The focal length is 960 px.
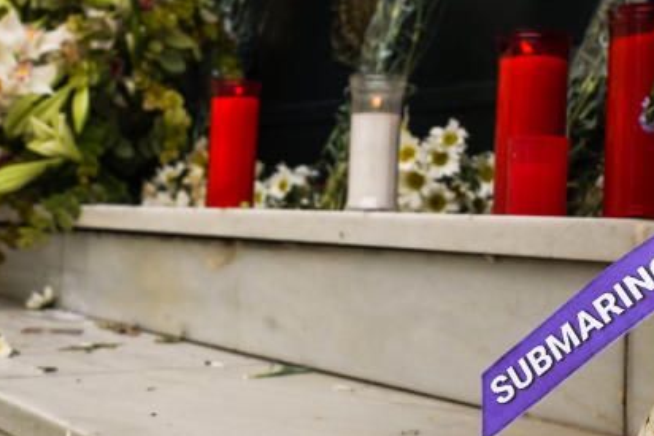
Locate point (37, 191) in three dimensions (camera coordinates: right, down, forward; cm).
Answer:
(-70, -7, 229)

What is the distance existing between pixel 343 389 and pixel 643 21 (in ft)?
2.26

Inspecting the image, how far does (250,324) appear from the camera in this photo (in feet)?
5.78

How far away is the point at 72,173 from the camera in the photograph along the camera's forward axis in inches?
90.5

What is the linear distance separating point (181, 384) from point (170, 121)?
1.06m

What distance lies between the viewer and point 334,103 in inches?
97.4

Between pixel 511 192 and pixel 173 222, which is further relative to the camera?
pixel 173 222

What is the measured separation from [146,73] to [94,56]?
0.14m

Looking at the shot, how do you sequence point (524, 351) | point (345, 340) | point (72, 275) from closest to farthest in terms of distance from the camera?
1. point (524, 351)
2. point (345, 340)
3. point (72, 275)

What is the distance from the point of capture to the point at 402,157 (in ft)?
5.76

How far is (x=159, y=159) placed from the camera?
8.00 feet

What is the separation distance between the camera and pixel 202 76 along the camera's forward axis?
9.34 ft

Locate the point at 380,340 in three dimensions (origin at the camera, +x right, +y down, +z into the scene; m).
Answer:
(0.08, 0.19, 1.51)

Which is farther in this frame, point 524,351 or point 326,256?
point 326,256

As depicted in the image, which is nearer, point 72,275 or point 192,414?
point 192,414

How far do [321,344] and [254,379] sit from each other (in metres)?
0.14

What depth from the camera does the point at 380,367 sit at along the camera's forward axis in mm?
1507

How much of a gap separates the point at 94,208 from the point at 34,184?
0.73 ft

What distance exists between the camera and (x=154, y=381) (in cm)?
149

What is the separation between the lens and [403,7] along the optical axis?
1913mm

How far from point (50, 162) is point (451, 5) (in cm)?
100

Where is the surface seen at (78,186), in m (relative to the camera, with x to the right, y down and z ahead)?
(-0.60, -0.08, 2.29)

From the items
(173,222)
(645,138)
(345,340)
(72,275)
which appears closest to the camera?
(645,138)
